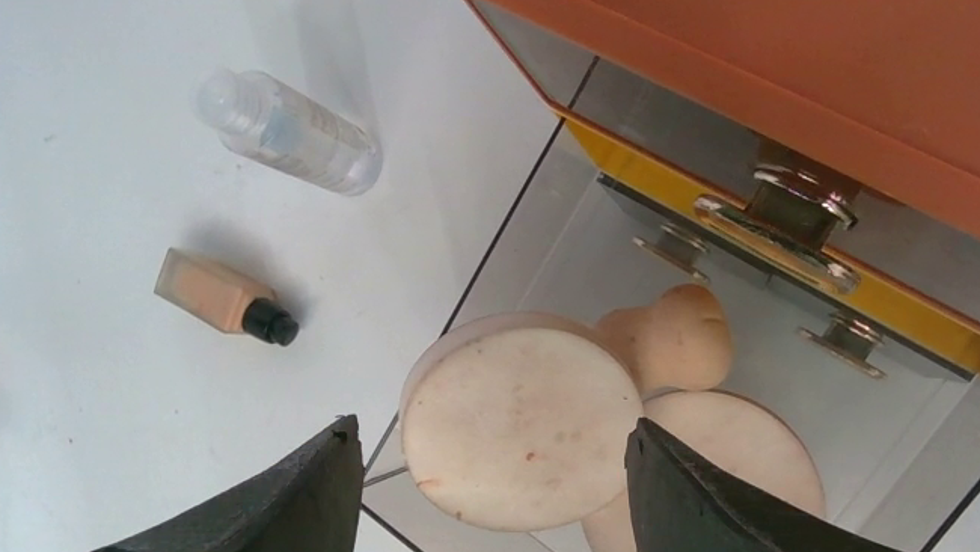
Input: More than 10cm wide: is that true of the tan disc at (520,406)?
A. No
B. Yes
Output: A.
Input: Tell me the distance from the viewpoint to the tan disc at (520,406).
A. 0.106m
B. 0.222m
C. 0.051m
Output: B.
